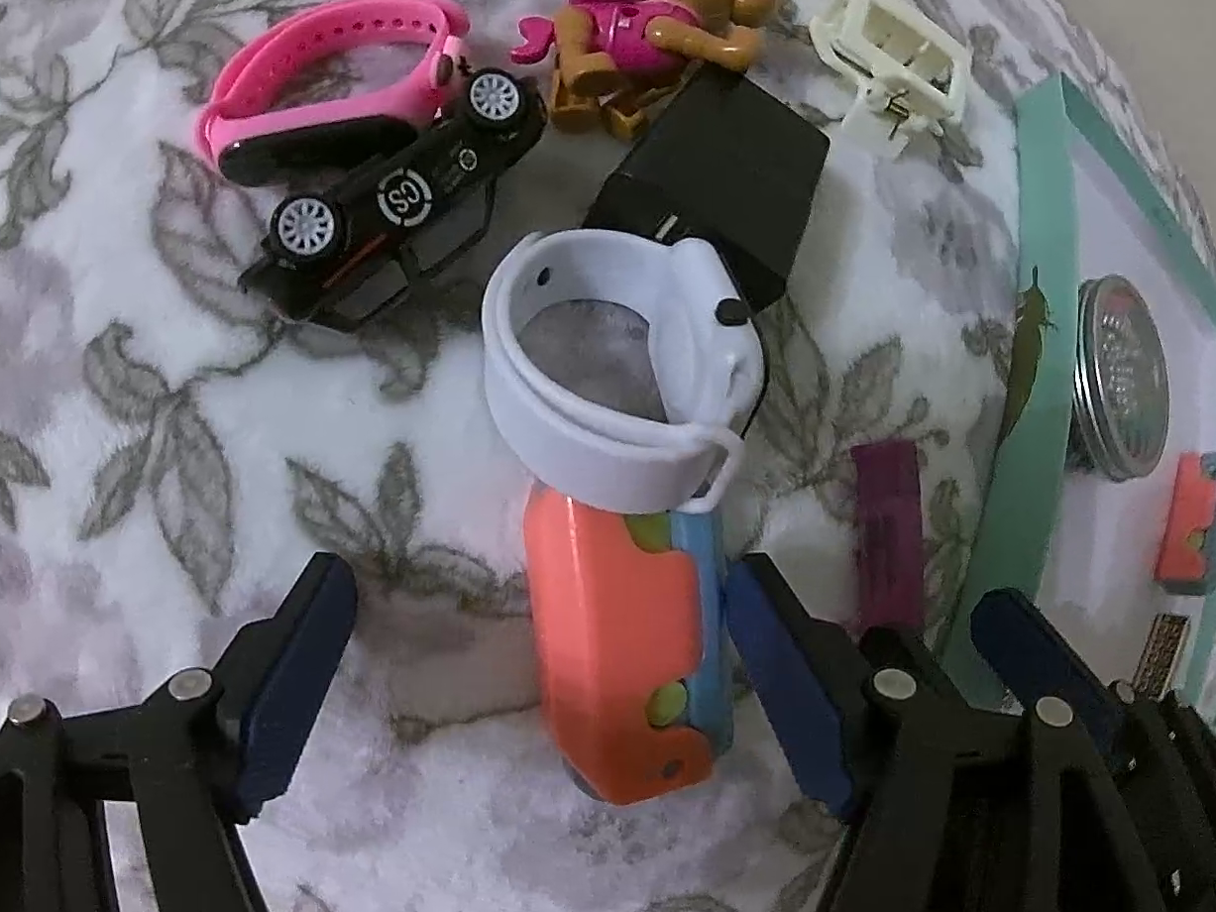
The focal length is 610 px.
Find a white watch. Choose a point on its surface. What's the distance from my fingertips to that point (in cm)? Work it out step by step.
Where the fingertips would meet: pixel (533, 562), depth ≈ 13.1 cm
White watch: pixel (607, 458), depth ≈ 9.4 cm
Ahead = object depth - fingertip depth = 9.4 - 13.1 = -3.7 cm
Right of the fingertips ≈ 1.1 cm
Down from the fingertips ≈ -2.6 cm
Distance = √(ahead² + right² + down²) = √((-3.7)² + 1.1² + (-2.6)²) = 4.7 cm
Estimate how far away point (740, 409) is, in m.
0.094
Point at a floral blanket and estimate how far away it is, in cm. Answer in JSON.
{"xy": [34, 454], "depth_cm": 11.0}
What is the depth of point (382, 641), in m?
0.119
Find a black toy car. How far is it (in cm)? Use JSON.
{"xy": [326, 248], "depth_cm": 9.9}
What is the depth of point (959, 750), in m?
0.054
